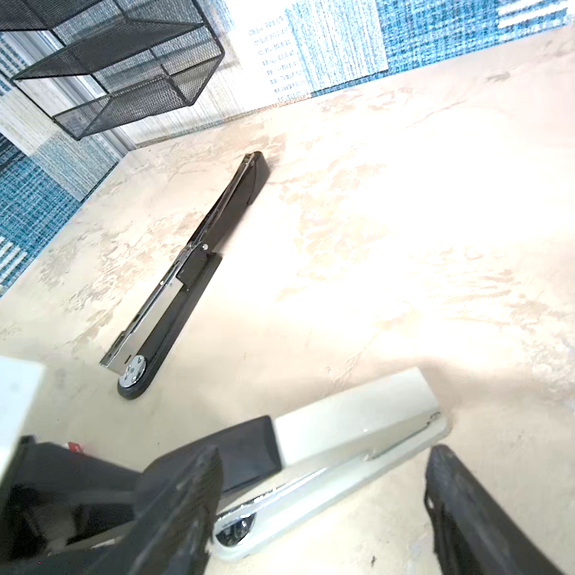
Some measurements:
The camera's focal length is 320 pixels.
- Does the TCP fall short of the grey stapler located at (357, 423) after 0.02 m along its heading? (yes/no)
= yes
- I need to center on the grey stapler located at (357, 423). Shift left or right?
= right
